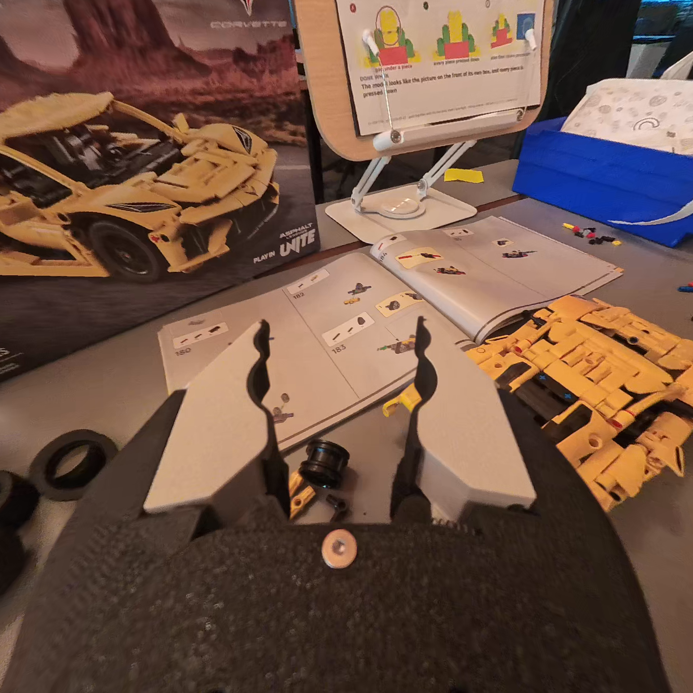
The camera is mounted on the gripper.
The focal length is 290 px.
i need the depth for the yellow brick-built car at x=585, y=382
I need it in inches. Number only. 6.9
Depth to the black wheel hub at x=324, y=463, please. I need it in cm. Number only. 18.4
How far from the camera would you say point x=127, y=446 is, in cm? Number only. 7.2
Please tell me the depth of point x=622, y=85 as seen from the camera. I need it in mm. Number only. 475
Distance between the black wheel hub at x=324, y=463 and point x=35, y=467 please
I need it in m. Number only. 0.181
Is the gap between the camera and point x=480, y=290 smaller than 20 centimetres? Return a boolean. false
